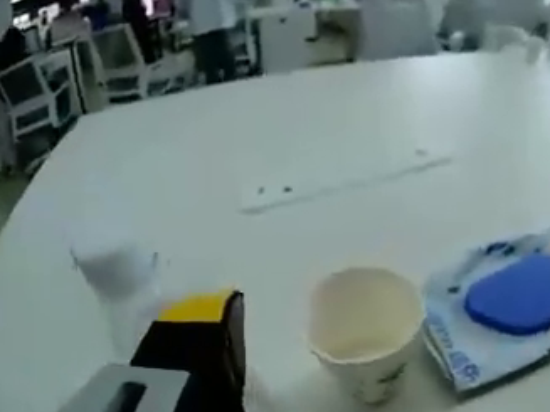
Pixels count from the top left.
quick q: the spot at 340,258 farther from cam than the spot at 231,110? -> No.
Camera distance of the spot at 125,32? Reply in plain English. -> In this image, the depth of the spot at 125,32 is roughly 2167 mm.
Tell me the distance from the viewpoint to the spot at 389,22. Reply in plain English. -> By my estimate, the spot at 389,22 is 1766 mm from the camera.
